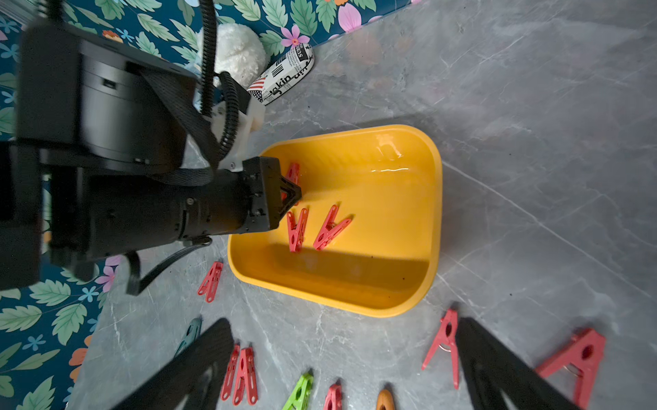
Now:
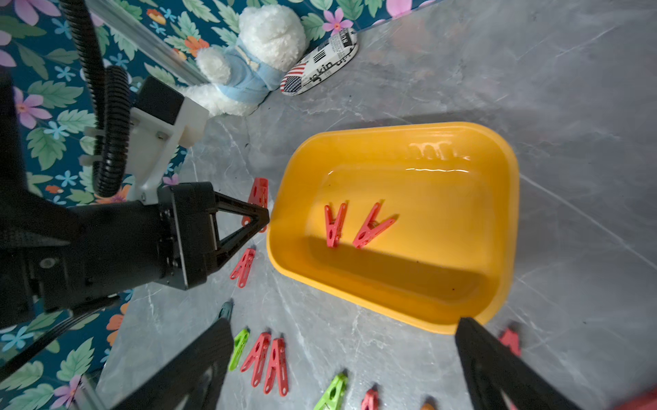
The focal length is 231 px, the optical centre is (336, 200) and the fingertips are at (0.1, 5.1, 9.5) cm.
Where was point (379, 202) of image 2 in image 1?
[337, 204]
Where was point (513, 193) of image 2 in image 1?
[439, 186]
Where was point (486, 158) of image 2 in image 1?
[420, 156]
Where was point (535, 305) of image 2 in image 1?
[472, 284]
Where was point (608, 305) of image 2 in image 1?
[528, 276]
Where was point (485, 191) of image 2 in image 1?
[424, 186]
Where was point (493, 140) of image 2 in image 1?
[421, 139]
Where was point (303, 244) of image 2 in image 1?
[268, 252]
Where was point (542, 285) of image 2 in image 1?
[476, 266]
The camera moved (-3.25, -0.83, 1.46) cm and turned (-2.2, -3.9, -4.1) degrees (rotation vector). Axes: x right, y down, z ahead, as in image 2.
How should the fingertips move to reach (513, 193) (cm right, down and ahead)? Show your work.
In image 1: (439, 186)
Lens distortion: small
Without the rotation = (439, 186) rotated by (2.2, 3.9, 4.1) degrees = (460, 185)
Shift in x = 460 - 513 = -53 px
Pixels from centre = 460 - 336 = 124 px
Depth = (focal length × move right - pixels from centre × move ahead) / shift = (231 × (-3.25) - 124 × 1.46) / (-53) = (-750.75 - 181.04) / (-53) = -931.79 / (-53) = 17.6 cm
Right of the camera = (x - centre x) × depth / focal length = (513 - 336) × 17.6 / 231 = 13.5 cm
Down from the camera = (y - centre y) × depth / focal length = (193 - 200) × 17.6 / 231 = -0.5 cm
From the fingertips = (right, down, depth) - fingertips = (13.5, -0.5, 17.6) - (0.1, 5.1, 9.5) = (13.4, -5.6, 8.1) cm
Is that point where the fingertips would close? no
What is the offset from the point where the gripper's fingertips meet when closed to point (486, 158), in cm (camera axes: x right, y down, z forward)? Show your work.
In image 1: (420, 156)
Lens distortion: small
Without the rotation = (420, 156) rotated by (2.2, 3.9, 4.1) degrees = (442, 152)
Shift in x = 442 - 486 = -44 px
Pixels from centre = 442 - 336 = 106 px
Depth = (focal length × move right - pixels from centre × move ahead) / shift = (231 × (-3.25) - 106 × 1.46) / (-44) = (-750.75 - 154.76) / (-44) = -905.51 / (-44) = 20.6 cm
Right of the camera ≈ 13.3 cm
Down from the camera ≈ -3.5 cm
From the fingertips = (right, down, depth) - fingertips = (13.3, -3.5, 20.6) - (0.1, 5.1, 9.5) = (13.2, -8.6, 11.1) cm
Is that point where the fingertips would close? no
